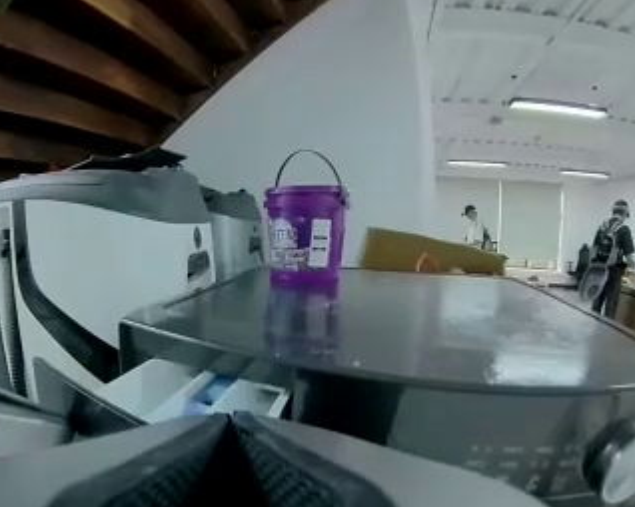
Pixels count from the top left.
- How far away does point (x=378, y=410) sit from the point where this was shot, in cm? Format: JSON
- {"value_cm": 21.2}
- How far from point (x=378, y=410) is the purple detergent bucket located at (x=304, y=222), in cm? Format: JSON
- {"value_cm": 36.7}
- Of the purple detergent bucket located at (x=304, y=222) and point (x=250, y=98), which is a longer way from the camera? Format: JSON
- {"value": "point (x=250, y=98)"}
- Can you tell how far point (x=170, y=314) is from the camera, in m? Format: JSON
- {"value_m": 0.306}
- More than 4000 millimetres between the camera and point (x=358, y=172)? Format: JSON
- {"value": false}
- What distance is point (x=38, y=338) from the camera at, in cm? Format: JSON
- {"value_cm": 41.0}
